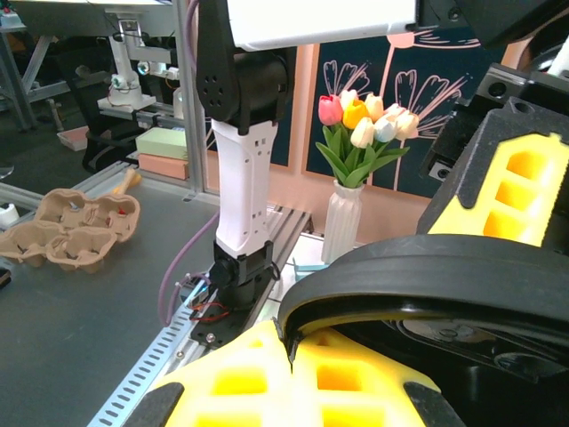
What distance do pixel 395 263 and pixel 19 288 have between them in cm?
73.8

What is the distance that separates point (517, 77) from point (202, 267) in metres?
0.62

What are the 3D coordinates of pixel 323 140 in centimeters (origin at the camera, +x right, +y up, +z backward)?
(8.2, 16.0, -74.0)

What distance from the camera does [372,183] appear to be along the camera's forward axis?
0.74 m

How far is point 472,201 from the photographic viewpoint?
0.10 meters

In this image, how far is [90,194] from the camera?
0.86 meters

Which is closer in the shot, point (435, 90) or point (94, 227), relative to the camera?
point (435, 90)

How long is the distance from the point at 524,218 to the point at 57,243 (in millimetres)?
748

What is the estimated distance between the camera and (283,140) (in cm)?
77.3

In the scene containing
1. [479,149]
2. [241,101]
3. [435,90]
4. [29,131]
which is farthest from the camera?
[29,131]

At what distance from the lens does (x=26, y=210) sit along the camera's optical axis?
80.0cm

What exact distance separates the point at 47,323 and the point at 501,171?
2.159 feet

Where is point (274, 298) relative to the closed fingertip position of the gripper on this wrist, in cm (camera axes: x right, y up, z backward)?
(-2.0, -11.0, -53.2)

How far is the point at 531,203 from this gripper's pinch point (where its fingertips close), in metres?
0.08

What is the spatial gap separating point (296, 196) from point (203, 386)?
30.85 inches

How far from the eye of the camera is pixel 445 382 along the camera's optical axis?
0.350 ft

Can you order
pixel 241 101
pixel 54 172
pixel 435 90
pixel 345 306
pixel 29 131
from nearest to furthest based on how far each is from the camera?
pixel 345 306
pixel 241 101
pixel 435 90
pixel 54 172
pixel 29 131

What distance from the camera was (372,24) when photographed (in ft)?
0.75

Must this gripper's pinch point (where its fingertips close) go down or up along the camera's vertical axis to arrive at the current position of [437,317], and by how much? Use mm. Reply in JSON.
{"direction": "up", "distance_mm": 18}

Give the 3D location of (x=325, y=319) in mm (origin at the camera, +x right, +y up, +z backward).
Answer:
(8, -21, -71)

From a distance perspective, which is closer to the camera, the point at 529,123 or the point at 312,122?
the point at 529,123

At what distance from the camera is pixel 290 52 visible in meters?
0.35

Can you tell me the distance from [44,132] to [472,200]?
378.7 centimetres

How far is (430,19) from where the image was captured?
0.660 feet

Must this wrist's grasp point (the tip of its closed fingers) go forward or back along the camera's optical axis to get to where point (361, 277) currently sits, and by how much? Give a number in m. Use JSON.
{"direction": "back", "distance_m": 0.028}

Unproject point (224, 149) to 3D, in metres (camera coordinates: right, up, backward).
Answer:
(-0.068, 0.078, -0.400)

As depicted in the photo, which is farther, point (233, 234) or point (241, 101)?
point (233, 234)
